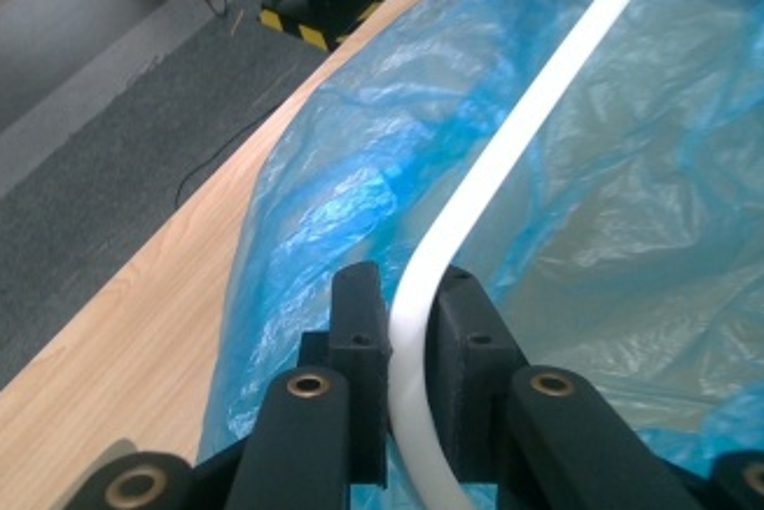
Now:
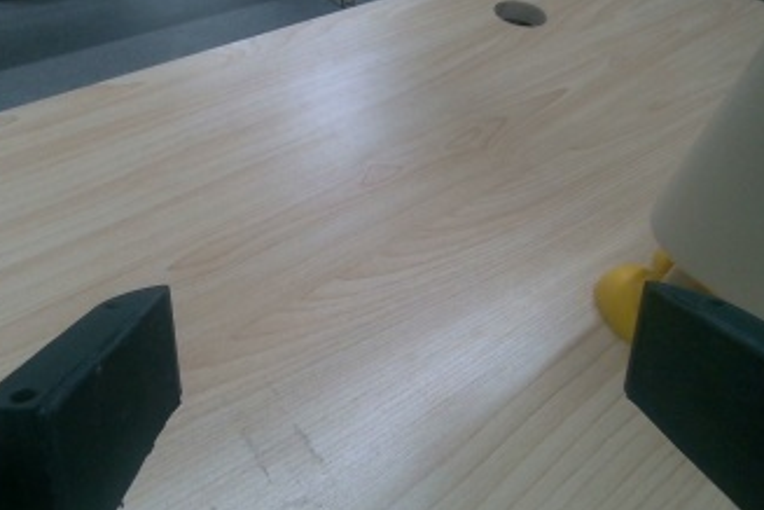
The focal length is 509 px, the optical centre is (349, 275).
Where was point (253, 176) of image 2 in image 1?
[170, 414]
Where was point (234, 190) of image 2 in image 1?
[161, 433]
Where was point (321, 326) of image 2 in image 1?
out of view
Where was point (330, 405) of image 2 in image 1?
out of view
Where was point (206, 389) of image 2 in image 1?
out of view
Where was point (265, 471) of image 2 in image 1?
out of view
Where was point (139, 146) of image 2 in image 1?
[83, 415]
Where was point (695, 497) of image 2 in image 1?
out of view
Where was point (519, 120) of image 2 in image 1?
hidden
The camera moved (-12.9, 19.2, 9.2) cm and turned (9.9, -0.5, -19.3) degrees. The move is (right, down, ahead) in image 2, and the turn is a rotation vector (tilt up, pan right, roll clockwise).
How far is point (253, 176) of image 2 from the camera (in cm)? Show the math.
In image 1: (170, 414)
Lens distortion: small
Without the rotation = (170, 414) rotated by (-9.9, 0.5, 19.3) degrees = (113, 440)
Disparity in y = 440 - 176 = 264 px
Pixels from centre = 440 - 275 = 165 px
Depth = (focal length * move down - pixels from centre * move ahead) / disparity = (509 * 19.2 - 165 * 9.2) / 264 = (9772.8 - 1518) / 264 = 8254.8 / 264 = 31.3 cm
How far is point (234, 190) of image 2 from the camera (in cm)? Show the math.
In image 1: (161, 433)
Lens distortion: small
Without the rotation = (161, 433) rotated by (-9.9, 0.5, 19.3) degrees = (96, 456)
Disparity in y = 456 - 190 = 266 px
Pixels from centre = 456 - 275 = 181 px
Depth = (focal length * move down - pixels from centre * move ahead) / disparity = (509 * 19.2 - 181 * 9.2) / 266 = (9772.8 - 1665.2) / 266 = 8107.6 / 266 = 30.5 cm
